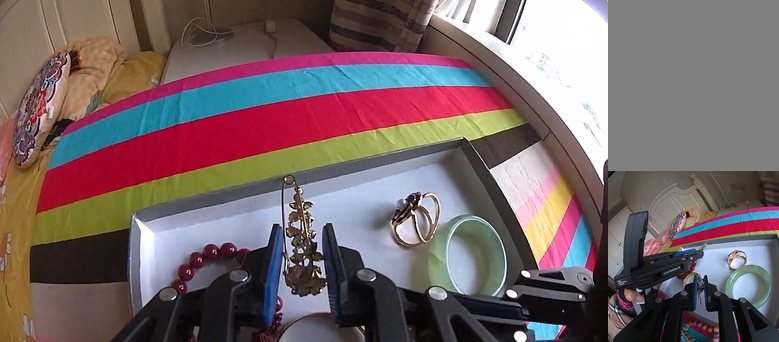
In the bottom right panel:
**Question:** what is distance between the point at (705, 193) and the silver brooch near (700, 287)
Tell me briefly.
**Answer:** approx 1.020m

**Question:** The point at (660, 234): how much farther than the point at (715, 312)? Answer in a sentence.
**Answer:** I'd say 1.687m.

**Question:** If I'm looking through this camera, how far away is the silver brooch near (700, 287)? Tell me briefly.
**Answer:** Close to 0.117m.

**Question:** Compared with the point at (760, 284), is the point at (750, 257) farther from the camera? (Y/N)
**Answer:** Y

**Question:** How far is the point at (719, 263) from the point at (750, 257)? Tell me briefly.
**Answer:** Around 0.073m, point to point.

